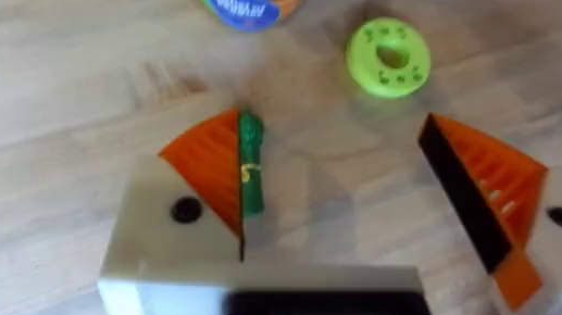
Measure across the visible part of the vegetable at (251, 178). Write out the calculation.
Physical size ≈ 9.9 cm
Edges: (251, 112), (251, 216)
Size in the image = 216 − 112 = 104 px
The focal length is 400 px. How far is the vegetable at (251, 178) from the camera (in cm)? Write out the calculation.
Distance from the camera = focal length × physical size / size in the image = 400 × 9.9 / 104 = 38.1 cm
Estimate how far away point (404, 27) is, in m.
0.445
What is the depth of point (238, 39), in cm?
43.3
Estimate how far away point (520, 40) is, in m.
0.501
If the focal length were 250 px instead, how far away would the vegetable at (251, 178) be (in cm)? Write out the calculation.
Distance from the camera = focal length × physical size / size in the image = 250 × 9.9 / 104 = 23.8 cm
